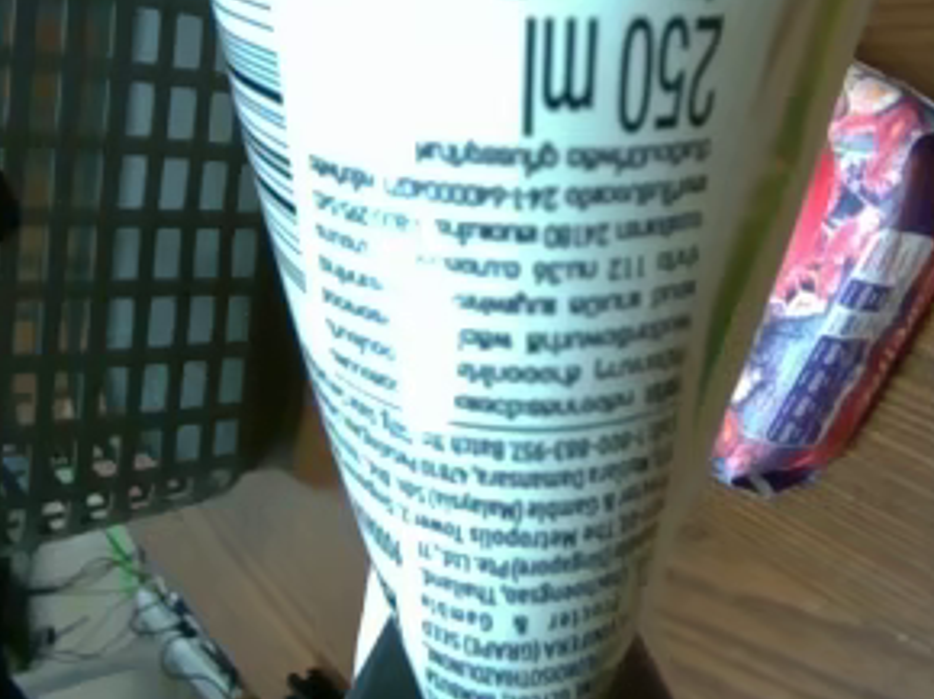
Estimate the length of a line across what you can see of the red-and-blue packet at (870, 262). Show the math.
True size ≈ 12.5 cm
Edge pixels: (791, 485), (929, 100)
Size in pixels = √((929 − 791)² + (485 − 100)²) = 409 px
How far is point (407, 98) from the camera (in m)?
0.055
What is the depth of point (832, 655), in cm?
35.0
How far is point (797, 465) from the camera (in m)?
0.324
